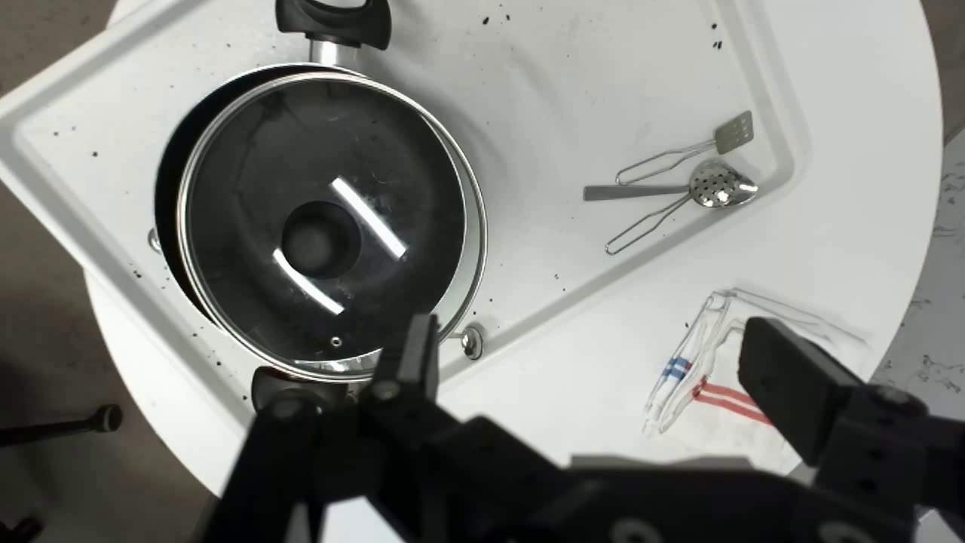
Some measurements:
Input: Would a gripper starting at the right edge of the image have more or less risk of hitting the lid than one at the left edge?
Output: less
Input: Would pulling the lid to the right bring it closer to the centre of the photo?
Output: yes
